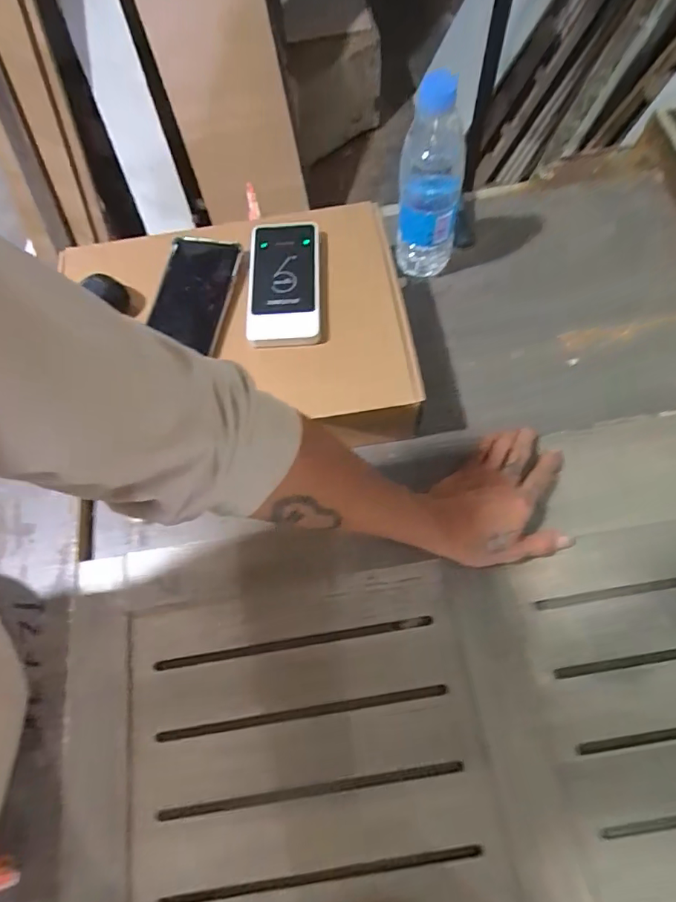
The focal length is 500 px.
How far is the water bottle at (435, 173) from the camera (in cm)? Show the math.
Endpoints: (439, 68), (423, 278)
Actual span ≈ 22.6 cm
Span in the image = sqrt((439 - 423)^2 + (278 - 68)^2) = 211 px
Depth = focal length * actual span / span in the image = 500 * 22.6 / 211 = 53.6 cm
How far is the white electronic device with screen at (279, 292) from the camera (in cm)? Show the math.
Endpoints: (283, 223), (283, 345)
Actual span ≈ 12.4 cm
Span in the image = 345 - 223 = 122 px
Depth = focal length * actual span / span in the image = 500 * 12.4 / 122 = 50.8 cm
